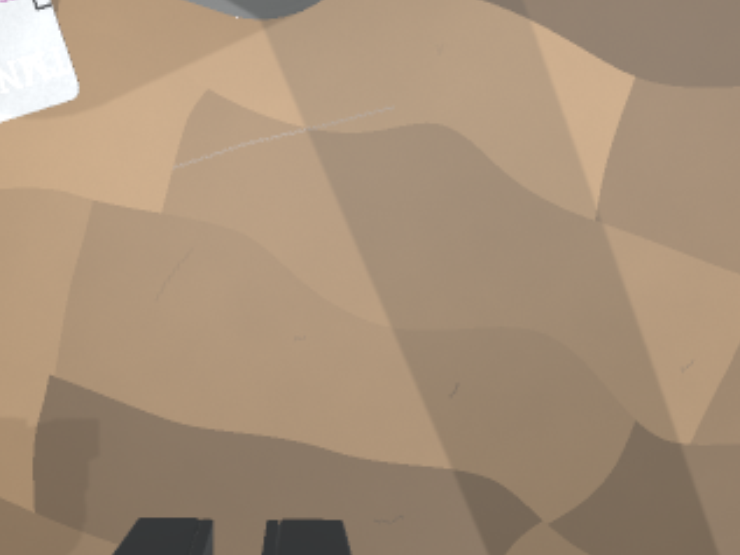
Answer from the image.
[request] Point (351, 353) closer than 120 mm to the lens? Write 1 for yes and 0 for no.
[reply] 0
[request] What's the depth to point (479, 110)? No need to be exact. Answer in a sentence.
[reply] Measured from the camera, point (479, 110) is 215 mm away.
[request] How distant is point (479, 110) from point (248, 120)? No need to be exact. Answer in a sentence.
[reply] From point (248, 120) to point (479, 110) it is 58 mm.
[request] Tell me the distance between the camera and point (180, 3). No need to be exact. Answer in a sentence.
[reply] Relative to the camera, point (180, 3) sits at a depth of 207 mm.
